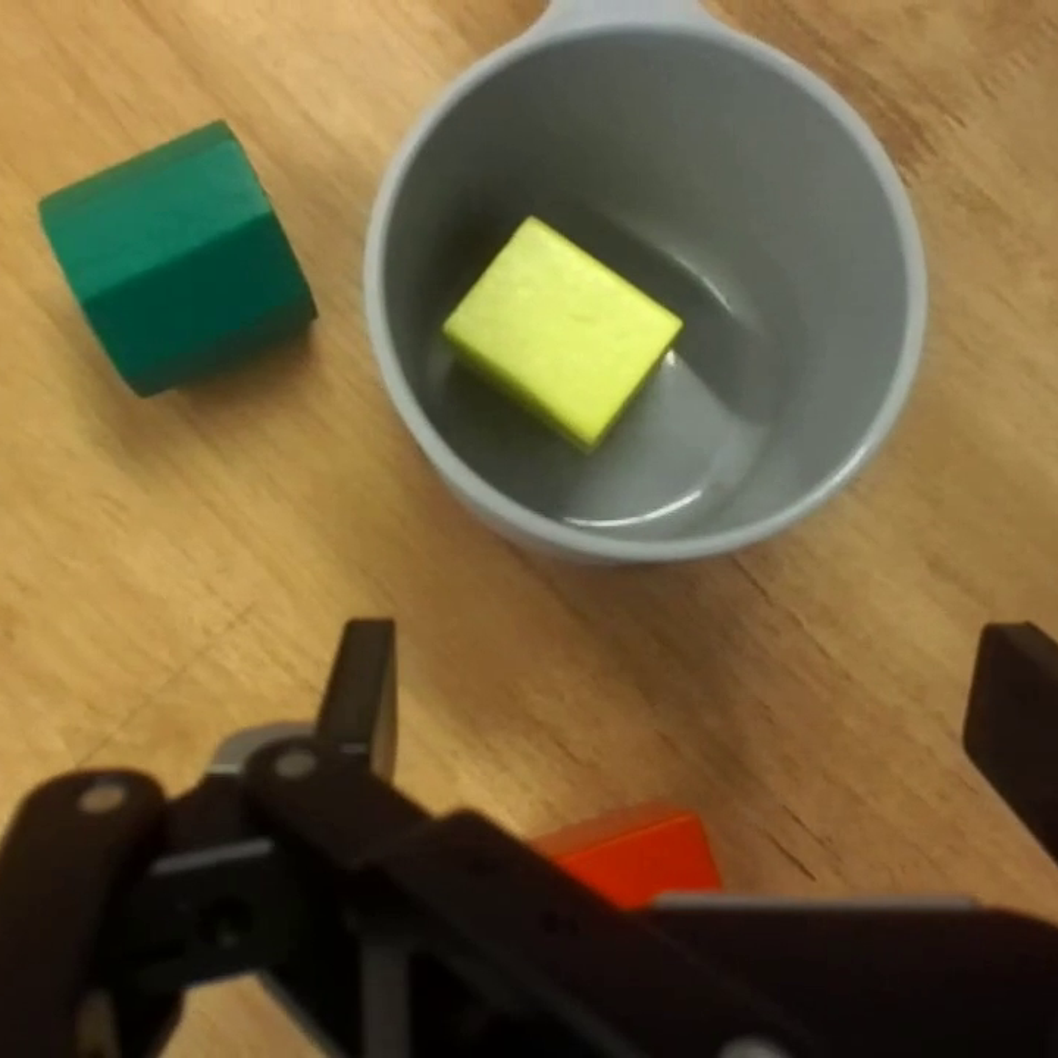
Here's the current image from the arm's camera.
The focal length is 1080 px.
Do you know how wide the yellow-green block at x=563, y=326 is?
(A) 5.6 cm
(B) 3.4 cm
(B)
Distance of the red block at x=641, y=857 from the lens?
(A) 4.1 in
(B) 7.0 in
(B)
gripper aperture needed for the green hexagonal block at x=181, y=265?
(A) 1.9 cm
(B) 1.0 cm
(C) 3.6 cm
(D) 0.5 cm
(C)
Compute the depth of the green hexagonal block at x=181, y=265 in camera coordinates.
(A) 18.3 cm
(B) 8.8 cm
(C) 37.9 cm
(A)
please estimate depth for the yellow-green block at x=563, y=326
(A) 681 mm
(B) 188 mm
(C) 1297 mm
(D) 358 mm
(B)
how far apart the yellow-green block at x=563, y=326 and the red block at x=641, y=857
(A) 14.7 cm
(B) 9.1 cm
(B)
